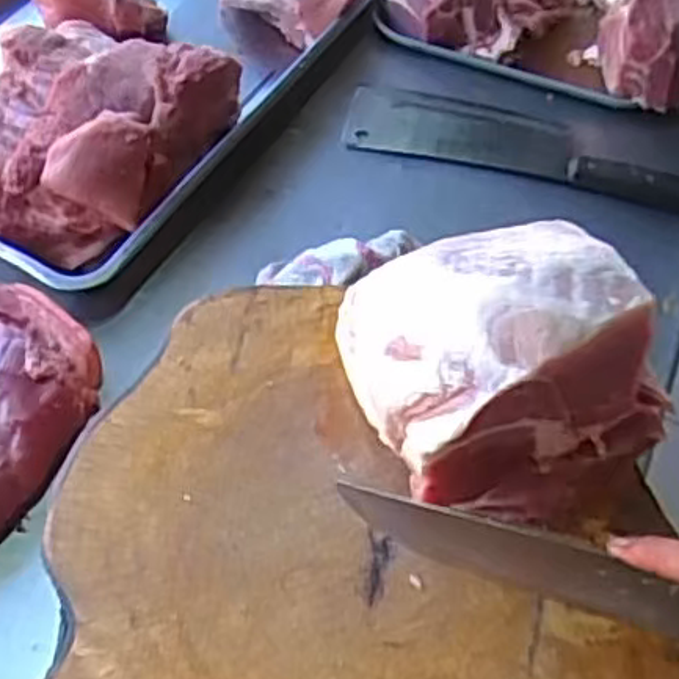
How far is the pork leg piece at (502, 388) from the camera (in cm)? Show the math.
Opposite edges: (335, 339), (652, 339)
Real span ≈ 19.1 cm
Span in the image = 652 - 335 = 317 px
Focal length ≈ 950 px
Distance from the camera = focal length * real span / span in the image = 950 * 19.1 / 317 = 57.2 cm
